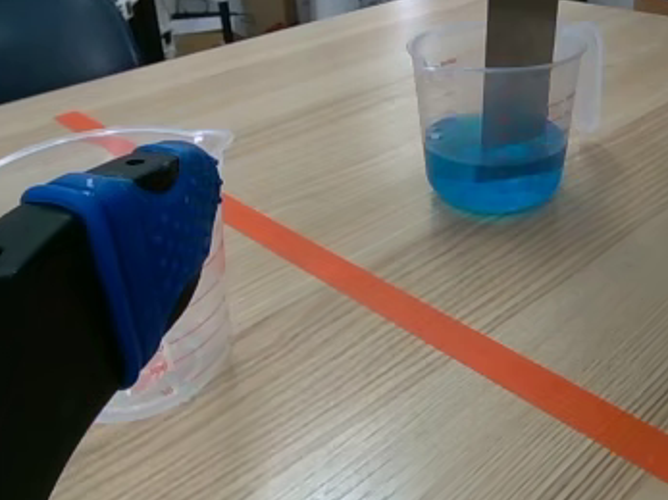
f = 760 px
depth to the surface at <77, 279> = 9.1 cm.
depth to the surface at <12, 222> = 8.9 cm.
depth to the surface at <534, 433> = 26.8 cm.
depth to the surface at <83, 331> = 9.4 cm.
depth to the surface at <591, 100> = 47.5 cm.
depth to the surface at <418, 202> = 42.6 cm.
